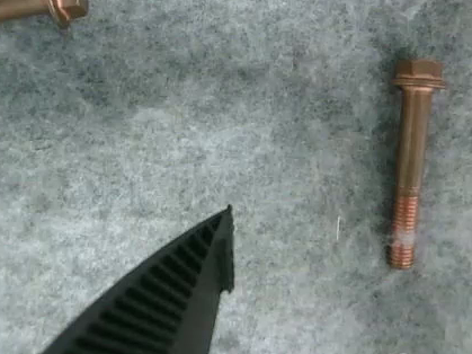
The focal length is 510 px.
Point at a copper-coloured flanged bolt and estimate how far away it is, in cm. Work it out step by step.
Pixel: (417, 76)
Endpoints: (414, 258), (419, 60)
Size in the image = √((419 - 414)² + (258 - 60)²) = 198 px
True size ≈ 7.1 cm
Distance = focal length · true size / size in the image = 510 · 7.1 / 198 = 18.3 cm
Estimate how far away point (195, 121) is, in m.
0.17
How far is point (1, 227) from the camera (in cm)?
16.3
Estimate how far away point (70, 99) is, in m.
0.17
